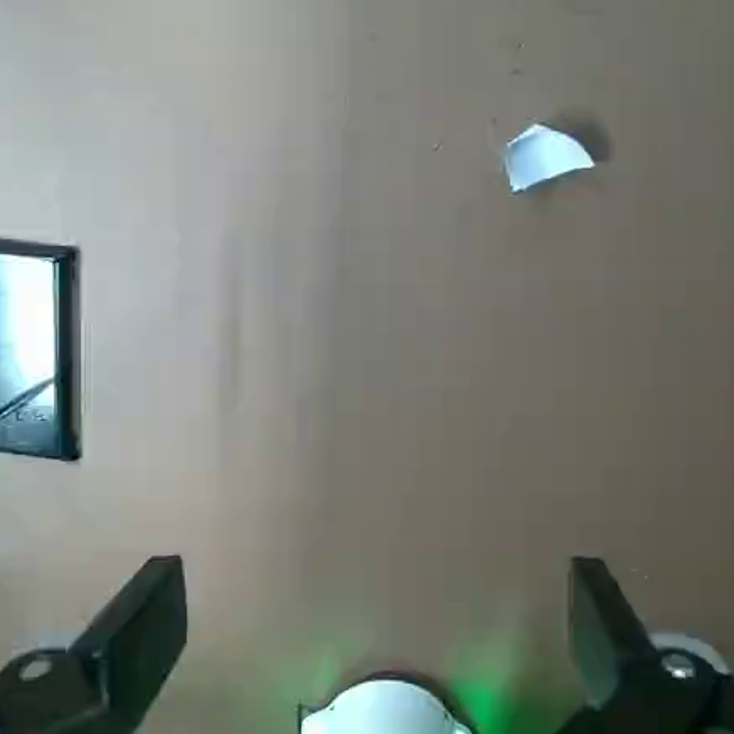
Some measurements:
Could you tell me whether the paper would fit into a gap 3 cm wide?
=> No.
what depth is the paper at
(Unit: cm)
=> Approx. 53.8 cm.
